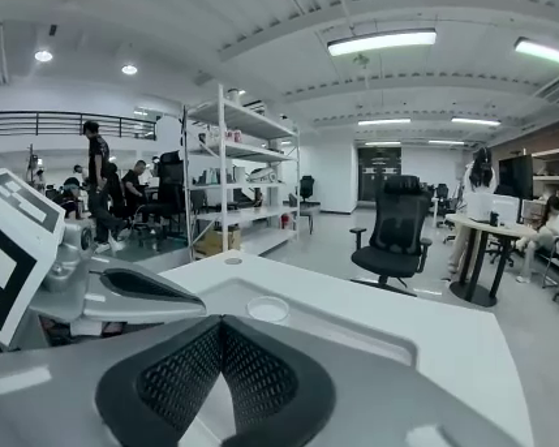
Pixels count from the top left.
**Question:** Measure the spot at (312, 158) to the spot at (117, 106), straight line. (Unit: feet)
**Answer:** Just about 18.6 feet.

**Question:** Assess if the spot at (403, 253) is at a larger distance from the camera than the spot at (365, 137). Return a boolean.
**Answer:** false

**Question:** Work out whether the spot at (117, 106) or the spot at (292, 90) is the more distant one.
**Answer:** The more distant is the spot at (117, 106).

